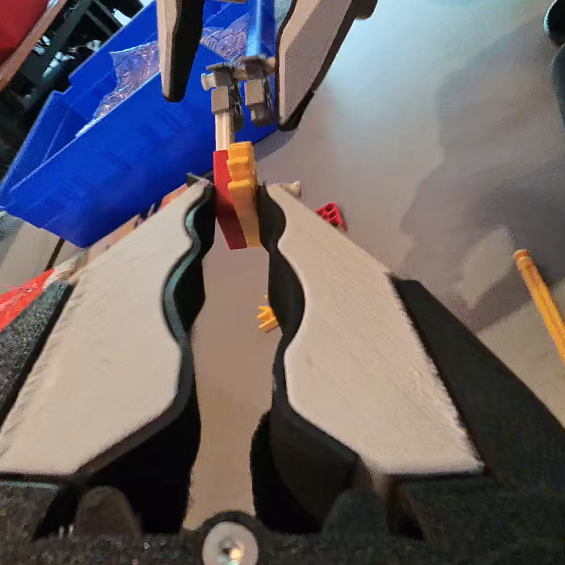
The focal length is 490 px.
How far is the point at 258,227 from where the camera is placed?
142mm

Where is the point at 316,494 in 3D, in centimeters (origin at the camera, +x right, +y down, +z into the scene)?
(0.4, 3.0, 7.6)

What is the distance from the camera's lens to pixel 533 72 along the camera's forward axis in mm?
274

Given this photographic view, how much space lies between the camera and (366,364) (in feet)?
0.264

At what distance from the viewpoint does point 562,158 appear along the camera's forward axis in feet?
0.782

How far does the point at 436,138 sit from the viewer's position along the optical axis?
29.3cm

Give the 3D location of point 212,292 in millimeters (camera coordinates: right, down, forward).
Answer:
(-52, 3, 345)

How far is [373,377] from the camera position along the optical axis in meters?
0.079

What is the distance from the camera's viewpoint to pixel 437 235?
25.8cm

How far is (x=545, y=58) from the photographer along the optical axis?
274 millimetres

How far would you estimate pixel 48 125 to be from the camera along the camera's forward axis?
1.792ft
